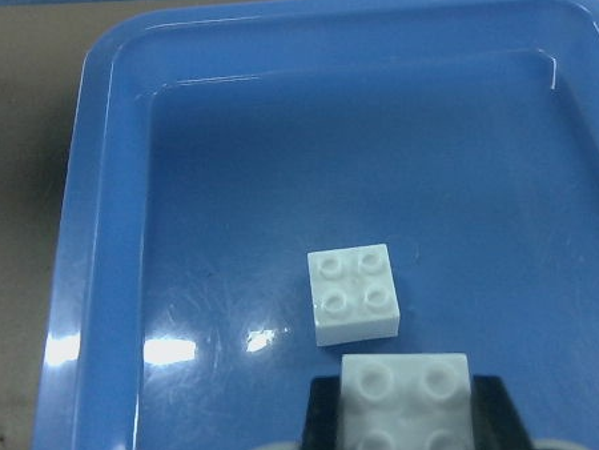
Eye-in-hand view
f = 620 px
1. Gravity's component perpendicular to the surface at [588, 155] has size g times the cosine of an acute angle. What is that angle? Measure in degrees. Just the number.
5
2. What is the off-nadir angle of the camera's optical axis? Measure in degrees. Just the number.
32
